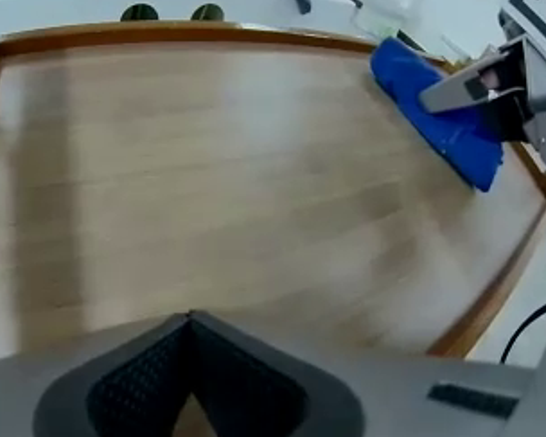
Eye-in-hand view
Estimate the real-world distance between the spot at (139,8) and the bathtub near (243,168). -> Bathtub not visible
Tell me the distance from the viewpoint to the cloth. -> About 25.8 cm
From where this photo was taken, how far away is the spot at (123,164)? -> About 13.0 cm
